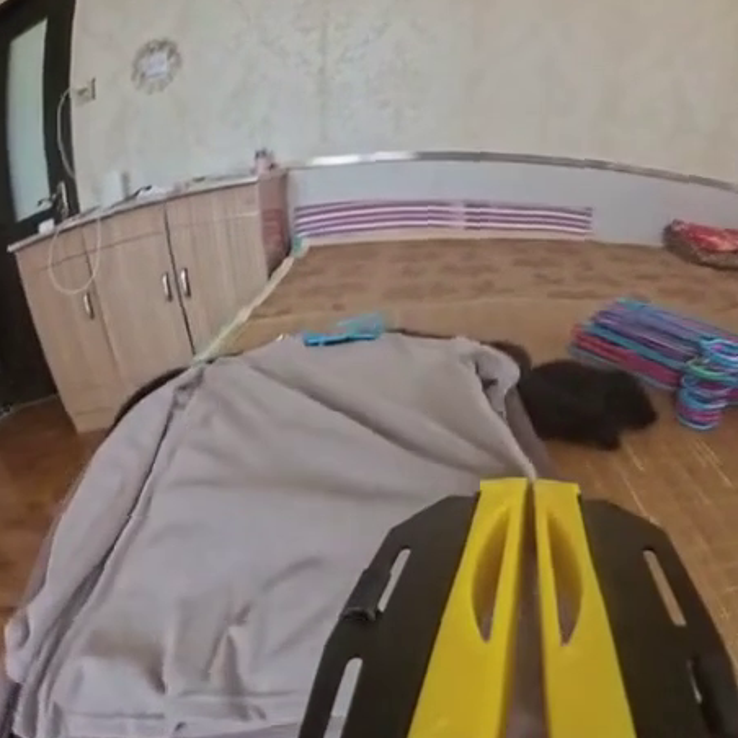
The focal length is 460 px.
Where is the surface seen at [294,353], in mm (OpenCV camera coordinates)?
(-122, -27, 782)

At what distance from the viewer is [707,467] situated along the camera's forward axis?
1.504 feet

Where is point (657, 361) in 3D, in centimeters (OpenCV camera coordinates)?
(45.7, -2.9, 64.8)

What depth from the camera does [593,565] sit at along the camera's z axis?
0.251 ft

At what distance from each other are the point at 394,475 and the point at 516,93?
6.165ft

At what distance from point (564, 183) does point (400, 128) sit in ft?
2.413

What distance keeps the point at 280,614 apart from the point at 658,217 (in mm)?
2254

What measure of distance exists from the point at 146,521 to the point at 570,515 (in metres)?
0.478

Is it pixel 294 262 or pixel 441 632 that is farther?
pixel 294 262

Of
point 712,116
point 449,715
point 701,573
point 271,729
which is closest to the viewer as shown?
point 449,715

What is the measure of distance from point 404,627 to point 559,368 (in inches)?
25.71

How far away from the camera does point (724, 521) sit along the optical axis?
14.60 inches

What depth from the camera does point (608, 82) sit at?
1.663 m

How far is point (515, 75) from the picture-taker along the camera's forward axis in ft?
5.648

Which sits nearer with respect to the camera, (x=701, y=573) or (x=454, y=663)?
(x=454, y=663)

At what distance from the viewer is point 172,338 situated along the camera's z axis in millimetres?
1847

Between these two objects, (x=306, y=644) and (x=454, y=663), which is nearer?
(x=454, y=663)

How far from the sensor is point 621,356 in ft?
2.349

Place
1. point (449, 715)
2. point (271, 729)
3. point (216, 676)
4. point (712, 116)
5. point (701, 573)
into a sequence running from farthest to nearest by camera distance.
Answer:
point (712, 116) → point (701, 573) → point (216, 676) → point (271, 729) → point (449, 715)

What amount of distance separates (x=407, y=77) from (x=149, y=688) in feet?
6.817

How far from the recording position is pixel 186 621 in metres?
0.333

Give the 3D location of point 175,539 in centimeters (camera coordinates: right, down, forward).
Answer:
(-19.9, 15.2, 43.0)

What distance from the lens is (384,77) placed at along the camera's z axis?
1.787 m
